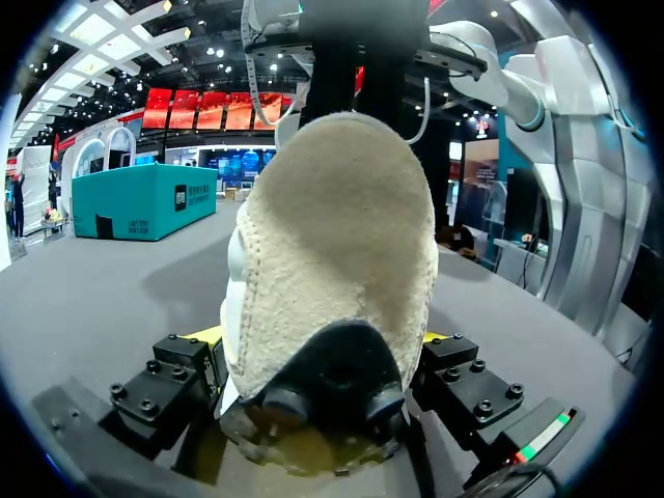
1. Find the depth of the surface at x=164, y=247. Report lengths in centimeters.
29.1 centimeters.
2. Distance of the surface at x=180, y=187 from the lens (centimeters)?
37.7 centimeters.
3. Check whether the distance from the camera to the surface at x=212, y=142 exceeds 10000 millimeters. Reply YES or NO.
NO.
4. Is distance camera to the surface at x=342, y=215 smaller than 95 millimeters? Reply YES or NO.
YES.
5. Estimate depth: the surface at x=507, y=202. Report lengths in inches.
37.6 inches.
